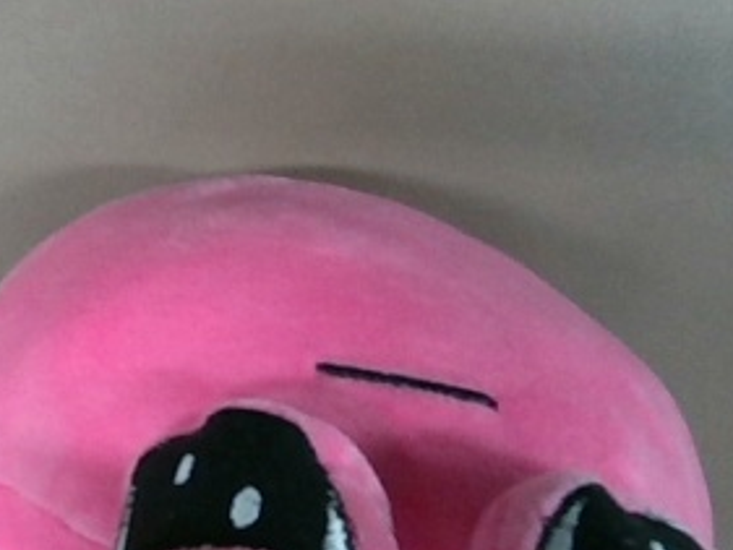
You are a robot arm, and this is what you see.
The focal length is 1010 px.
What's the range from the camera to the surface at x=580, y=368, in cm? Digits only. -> 20.8
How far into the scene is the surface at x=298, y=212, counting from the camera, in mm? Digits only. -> 226
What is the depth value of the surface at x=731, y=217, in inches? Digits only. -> 12.8
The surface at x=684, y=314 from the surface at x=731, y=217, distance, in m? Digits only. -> 0.032
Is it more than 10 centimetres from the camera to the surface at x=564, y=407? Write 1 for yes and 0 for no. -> 1
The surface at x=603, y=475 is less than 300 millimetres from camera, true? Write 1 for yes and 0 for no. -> 1
